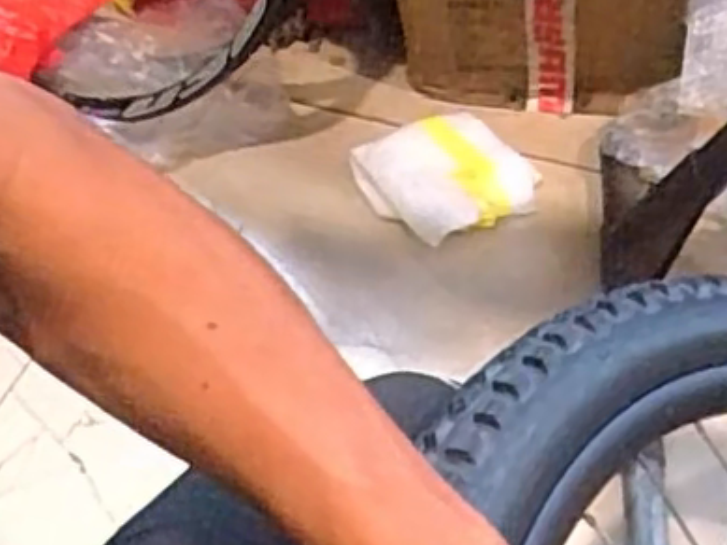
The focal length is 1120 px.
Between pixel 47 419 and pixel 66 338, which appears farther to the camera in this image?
pixel 47 419

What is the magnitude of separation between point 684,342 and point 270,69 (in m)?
0.715

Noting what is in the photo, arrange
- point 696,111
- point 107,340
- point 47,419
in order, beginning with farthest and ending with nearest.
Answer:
point 696,111 → point 47,419 → point 107,340

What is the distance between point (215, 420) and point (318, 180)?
0.745 meters

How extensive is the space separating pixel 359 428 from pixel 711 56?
2.680 ft

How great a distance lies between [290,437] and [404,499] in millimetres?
45

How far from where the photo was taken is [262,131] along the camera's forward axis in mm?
1181

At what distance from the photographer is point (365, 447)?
39.4 centimetres

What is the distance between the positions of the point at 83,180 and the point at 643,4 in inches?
32.39

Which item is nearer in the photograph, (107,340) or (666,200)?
(107,340)

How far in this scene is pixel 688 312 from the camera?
610 mm

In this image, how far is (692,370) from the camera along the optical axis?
603 millimetres

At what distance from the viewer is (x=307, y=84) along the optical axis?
1.202m

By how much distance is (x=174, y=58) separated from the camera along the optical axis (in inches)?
46.74

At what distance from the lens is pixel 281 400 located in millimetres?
387

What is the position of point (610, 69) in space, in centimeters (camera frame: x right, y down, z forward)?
(26.4, -21.7, 116.2)

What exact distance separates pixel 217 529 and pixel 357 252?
1.833ft

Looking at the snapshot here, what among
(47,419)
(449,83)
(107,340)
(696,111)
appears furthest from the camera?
(449,83)

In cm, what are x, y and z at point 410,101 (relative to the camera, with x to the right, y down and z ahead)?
(5.2, -18.4, 118.6)

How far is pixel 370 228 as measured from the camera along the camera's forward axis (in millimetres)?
1081

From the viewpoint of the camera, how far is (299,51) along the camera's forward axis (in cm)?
126.1

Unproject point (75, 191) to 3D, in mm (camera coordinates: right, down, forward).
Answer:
(-92, -27, 370)
